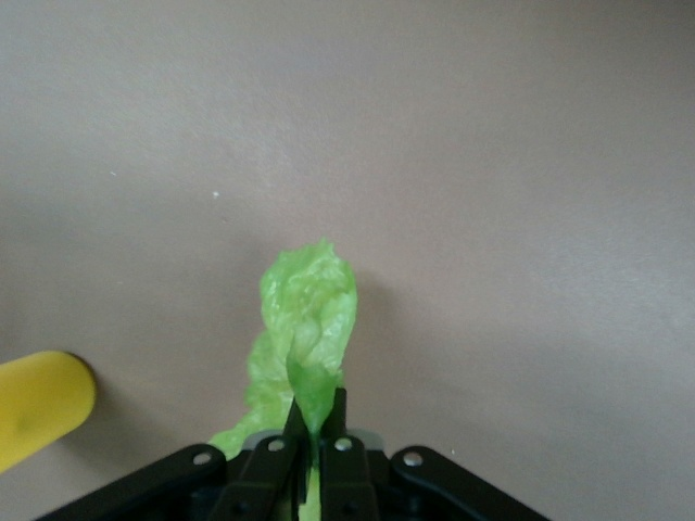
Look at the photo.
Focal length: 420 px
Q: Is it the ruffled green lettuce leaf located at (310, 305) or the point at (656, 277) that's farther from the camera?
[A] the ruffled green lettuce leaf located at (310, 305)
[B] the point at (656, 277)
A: [B]
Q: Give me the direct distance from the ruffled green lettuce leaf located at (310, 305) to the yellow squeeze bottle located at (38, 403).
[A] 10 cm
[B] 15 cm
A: [B]
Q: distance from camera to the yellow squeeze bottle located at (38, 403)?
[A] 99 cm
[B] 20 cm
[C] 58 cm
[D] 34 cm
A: [B]
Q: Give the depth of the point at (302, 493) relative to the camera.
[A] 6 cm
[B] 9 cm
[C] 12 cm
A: [C]
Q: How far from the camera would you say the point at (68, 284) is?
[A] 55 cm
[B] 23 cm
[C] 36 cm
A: [B]
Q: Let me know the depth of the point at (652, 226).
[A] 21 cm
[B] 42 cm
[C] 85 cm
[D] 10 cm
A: [A]
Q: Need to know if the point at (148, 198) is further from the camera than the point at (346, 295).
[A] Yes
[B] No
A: [A]
